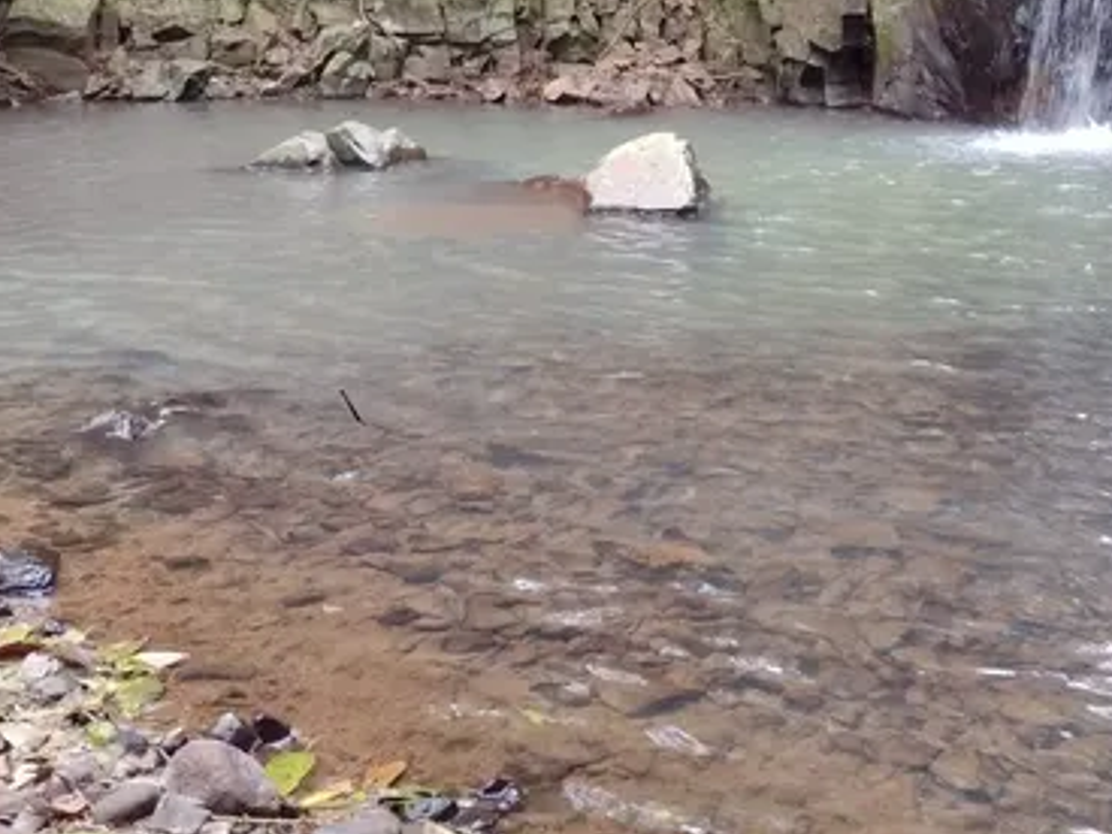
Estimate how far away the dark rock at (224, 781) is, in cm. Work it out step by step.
Edges: (171, 757), (281, 808)
True size ≈ 19.3 cm
Apparent size = sqrt((281 - 171)^2 + (808 - 757)^2) = 121 px
Focal length ≈ 1480 px
Distance from the camera = focal length * true size / apparent size = 1480 * 19.3 / 121 = 236.1 cm
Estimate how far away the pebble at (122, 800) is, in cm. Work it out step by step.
Edges: (92, 819), (160, 787)
True size ≈ 11.5 cm
Apparent size = sqrt((160 - 92)^2 + (819 - 787)^2) = 75 px
Distance from the camera = focal length * true size / apparent size = 1480 * 11.5 / 75 = 226.9 cm
